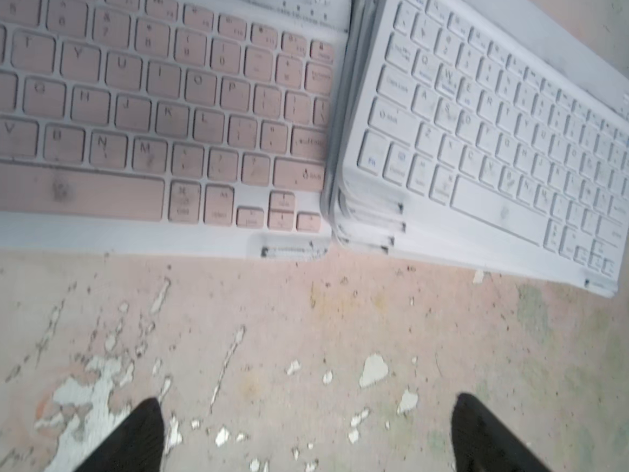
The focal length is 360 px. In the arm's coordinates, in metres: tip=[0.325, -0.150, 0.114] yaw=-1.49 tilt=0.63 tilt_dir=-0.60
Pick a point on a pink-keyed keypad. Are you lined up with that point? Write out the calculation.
Pink-keyed keypad: at (69, 89)
Where the gripper would land if lowered vertically: (229, 292)
Gap right in the picture: about -0.068 m
Gap up in the picture: about 0.089 m
Picture right, in the arm's axes = (cos(yaw), sin(yaw)) = (cos(-1.49), sin(-1.49)) = (0.081, -0.997)
Picture up, in the arm's axes = (-sin(yaw), cos(yaw)) = (0.997, 0.081)
Move = gap right * picture right + gap up * picture up = -0.068 * (0.081, -0.997) + 0.089 * (0.997, 0.081) = (0.083, 0.075) m
Target = tip + move = (0.325, -0.150) + (0.083, 0.075) = (0.408, -0.075) m
Length of the move = sqrt(0.083^2 + 0.075^2) = 0.112 m
Lined up (within 0.02 m)? 0.112 >= 0.02, so no
